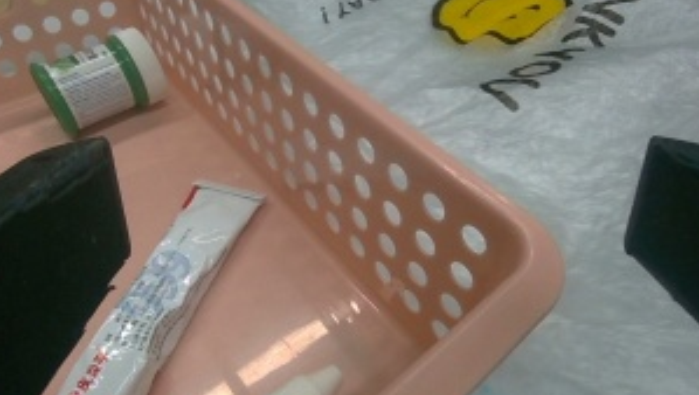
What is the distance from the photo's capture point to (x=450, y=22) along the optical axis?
0.346 meters

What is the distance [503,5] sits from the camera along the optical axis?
362 millimetres

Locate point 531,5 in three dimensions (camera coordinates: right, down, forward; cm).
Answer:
(13.2, -13.9, 36.3)

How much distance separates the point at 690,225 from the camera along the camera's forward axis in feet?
0.236

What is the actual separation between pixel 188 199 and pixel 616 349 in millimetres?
184

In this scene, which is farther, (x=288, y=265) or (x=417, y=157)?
(x=288, y=265)

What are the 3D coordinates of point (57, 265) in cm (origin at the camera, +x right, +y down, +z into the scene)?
(-3.8, 0.9, 6.7)

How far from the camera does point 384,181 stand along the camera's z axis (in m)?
0.159

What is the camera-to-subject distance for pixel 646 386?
18.0cm

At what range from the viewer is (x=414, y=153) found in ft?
0.465

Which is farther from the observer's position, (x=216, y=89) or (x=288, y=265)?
(x=216, y=89)

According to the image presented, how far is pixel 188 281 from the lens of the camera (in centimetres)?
19.0

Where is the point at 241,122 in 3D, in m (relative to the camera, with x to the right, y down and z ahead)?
(-0.050, -0.035, 0.234)

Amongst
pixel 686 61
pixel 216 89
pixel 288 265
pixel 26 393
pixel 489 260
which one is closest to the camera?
pixel 26 393

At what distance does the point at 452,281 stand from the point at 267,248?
9.2 cm

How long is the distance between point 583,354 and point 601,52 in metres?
0.219

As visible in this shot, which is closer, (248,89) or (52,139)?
(248,89)

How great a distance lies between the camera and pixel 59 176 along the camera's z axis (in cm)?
6.8

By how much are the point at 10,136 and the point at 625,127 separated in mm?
329

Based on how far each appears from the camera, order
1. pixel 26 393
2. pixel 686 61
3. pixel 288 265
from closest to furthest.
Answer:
pixel 26 393 < pixel 288 265 < pixel 686 61

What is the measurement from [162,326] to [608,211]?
198 mm

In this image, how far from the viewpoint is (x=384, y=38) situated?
0.331 metres
